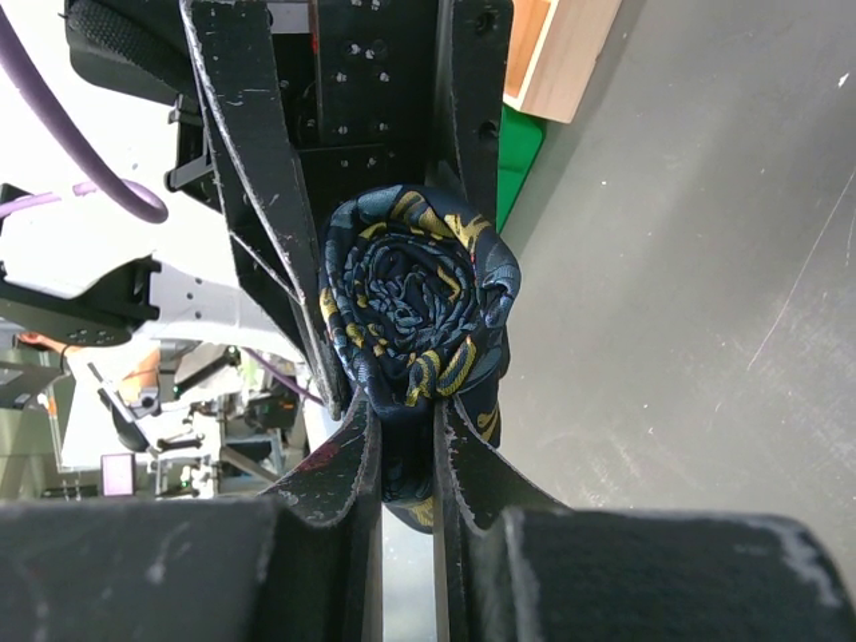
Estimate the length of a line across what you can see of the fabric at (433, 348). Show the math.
Physical span ≈ 4.2 cm
Opposite edges: (349, 377), (505, 325)
Span in the image = √((505 − 349)² + (377 − 325)²) = 164 px
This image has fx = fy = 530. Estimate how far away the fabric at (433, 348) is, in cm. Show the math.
Distance = focal length × physical span ÷ span in the image = 530 × 4.2 ÷ 164 = 13.6 cm
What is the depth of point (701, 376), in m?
0.319
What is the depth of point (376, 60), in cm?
16.7
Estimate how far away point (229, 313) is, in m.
0.510
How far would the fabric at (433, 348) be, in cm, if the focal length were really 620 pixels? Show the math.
Distance = focal length × physical span ÷ span in the image = 620 × 4.2 ÷ 164 = 15.9 cm
